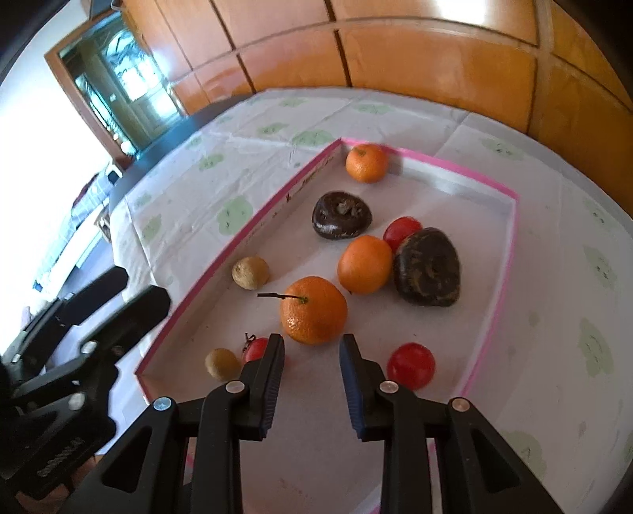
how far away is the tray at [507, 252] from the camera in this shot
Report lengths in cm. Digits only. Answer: 12.7
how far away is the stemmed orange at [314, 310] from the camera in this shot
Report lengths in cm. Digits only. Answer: 13.3
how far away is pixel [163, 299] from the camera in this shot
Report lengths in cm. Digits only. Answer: 10.8
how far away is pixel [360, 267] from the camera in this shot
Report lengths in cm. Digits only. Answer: 14.6
